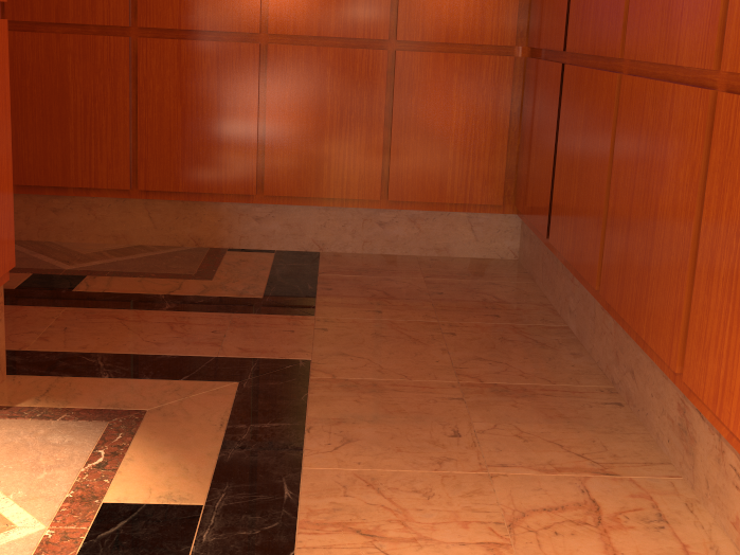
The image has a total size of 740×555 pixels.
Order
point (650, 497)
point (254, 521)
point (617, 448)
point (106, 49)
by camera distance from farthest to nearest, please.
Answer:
point (106, 49)
point (617, 448)
point (650, 497)
point (254, 521)

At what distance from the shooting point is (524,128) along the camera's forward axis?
459 centimetres

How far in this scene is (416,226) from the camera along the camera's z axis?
191 inches

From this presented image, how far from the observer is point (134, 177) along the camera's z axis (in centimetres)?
471

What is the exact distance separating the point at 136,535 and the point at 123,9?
303 centimetres

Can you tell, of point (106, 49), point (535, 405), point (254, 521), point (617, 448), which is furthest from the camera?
point (106, 49)

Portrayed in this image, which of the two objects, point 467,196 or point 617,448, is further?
point 467,196

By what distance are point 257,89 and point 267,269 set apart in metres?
0.90

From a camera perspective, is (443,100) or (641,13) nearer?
(641,13)

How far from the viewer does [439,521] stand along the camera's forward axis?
2.29 meters

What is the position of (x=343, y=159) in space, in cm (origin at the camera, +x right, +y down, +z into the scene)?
(-13, -59, 469)

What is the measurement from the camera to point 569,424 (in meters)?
2.89

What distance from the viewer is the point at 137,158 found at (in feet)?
15.4

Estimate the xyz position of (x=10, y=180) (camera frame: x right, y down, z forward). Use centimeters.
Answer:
(-109, -29, 284)

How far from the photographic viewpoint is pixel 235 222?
4.81 metres

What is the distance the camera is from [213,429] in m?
2.73

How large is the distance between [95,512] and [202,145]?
8.80 feet

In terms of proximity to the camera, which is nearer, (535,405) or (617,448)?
(617,448)

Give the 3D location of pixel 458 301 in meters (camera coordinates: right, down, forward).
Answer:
(0.39, 0.10, 4.11)

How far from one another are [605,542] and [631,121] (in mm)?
1342

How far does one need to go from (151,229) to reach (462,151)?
5.35 ft

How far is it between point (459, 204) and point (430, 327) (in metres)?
1.23

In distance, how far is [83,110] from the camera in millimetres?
4586
